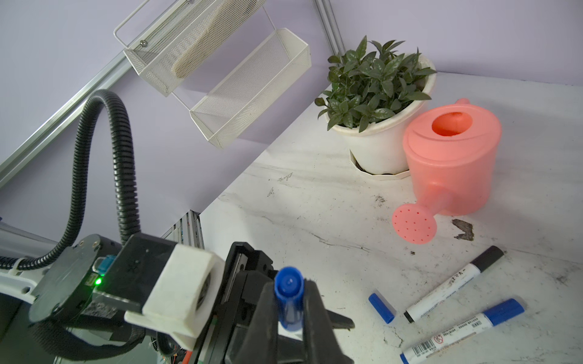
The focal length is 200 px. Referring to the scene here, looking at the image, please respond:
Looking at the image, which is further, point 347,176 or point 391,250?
point 347,176

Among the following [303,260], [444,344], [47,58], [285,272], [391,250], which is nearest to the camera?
[285,272]

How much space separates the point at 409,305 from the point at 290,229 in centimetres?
24.2

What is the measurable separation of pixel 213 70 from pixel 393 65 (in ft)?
1.547

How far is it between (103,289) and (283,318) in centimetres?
7.8

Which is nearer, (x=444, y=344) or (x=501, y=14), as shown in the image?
(x=444, y=344)

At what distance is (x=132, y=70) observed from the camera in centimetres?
48.3

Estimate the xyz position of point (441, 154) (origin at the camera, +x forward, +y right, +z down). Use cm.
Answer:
(23.7, 17.7, -2.4)

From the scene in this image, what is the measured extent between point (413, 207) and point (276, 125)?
56.8 centimetres

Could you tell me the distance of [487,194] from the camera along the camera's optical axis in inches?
11.04

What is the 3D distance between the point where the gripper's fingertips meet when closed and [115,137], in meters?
0.121

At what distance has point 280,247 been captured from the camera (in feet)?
1.426

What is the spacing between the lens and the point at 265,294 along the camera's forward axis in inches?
3.28

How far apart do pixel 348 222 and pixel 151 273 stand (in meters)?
0.343

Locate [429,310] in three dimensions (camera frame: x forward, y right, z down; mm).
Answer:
(253, 175, 156)

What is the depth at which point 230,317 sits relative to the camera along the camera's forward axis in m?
0.143

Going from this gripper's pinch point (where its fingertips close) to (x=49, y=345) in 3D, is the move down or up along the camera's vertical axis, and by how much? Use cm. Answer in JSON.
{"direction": "down", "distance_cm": 4.6}

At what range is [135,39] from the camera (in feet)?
1.491

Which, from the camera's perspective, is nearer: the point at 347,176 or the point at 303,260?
the point at 303,260

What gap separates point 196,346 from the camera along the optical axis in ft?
0.459

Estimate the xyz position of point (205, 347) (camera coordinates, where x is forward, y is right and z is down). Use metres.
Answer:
(0.138, -0.056, 0.109)

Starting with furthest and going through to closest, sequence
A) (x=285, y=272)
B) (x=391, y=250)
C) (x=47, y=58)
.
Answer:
(x=47, y=58) → (x=391, y=250) → (x=285, y=272)

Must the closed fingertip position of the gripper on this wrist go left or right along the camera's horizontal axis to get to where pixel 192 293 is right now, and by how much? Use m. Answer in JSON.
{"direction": "left", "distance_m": 0.041}

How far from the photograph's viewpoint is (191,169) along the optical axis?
0.656 m

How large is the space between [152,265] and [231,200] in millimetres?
547

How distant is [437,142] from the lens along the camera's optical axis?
24.3 centimetres

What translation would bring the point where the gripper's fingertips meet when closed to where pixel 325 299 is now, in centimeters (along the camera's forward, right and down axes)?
(23.8, 6.2, 13.7)
